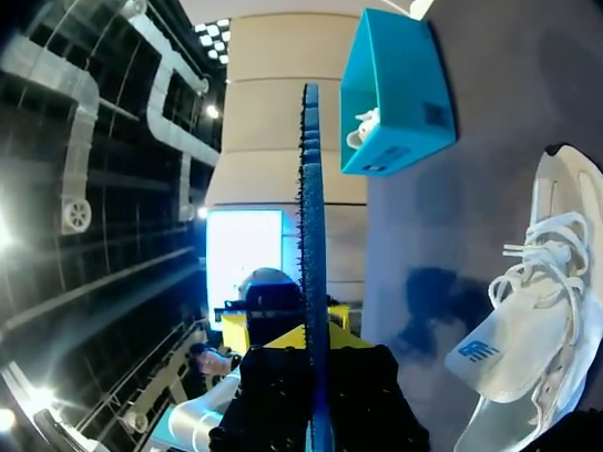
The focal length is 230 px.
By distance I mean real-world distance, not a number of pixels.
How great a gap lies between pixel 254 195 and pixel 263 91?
113.6 centimetres

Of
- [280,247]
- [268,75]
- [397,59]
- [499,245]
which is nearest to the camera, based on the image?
[499,245]

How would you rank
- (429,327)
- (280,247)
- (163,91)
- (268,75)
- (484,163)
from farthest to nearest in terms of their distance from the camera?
(163,91), (268,75), (280,247), (429,327), (484,163)

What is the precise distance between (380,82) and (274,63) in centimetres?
225.5

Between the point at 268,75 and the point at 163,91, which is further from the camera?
the point at 163,91

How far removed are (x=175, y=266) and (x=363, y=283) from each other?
16.688ft

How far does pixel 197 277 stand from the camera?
6.196 metres

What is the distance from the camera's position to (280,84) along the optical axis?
208.0cm

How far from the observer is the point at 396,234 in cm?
58.8

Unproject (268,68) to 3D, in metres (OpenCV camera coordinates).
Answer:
(-0.366, -1.630, 1.995)

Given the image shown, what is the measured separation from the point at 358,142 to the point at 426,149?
230 millimetres

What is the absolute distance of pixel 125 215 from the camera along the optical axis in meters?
3.773

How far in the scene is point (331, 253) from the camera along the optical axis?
6.611 feet

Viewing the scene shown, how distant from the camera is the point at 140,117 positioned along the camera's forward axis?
12.015 ft

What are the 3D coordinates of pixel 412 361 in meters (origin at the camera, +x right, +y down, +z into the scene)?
(0.250, 0.309, 0.422)

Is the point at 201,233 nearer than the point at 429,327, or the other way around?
the point at 429,327

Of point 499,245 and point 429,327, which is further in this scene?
point 429,327

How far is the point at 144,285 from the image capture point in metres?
4.256

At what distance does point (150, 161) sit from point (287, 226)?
14.235 ft

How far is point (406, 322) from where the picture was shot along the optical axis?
19.32 inches

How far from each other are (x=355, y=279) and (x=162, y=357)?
5.327 meters

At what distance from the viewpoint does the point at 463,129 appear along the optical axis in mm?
280

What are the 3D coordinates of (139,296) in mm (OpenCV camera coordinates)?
(-3597, 1464, 4041)
